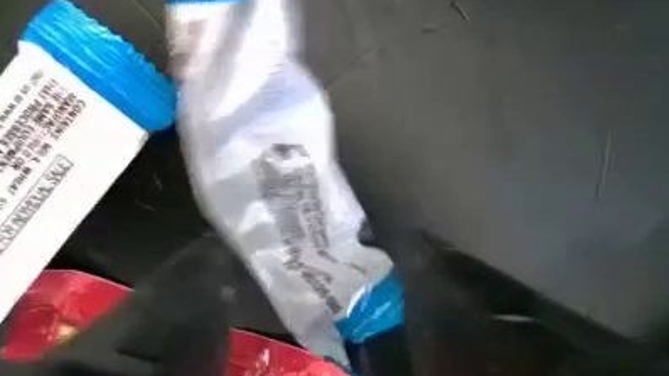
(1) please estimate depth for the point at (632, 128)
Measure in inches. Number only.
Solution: 5.7
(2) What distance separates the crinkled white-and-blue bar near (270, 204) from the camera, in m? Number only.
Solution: 0.099
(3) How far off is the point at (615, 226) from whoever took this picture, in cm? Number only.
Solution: 14.8
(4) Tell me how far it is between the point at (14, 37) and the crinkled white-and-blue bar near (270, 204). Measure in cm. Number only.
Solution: 6.2
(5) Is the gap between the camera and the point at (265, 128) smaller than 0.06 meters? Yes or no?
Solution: No
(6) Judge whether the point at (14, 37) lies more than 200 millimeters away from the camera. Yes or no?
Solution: No
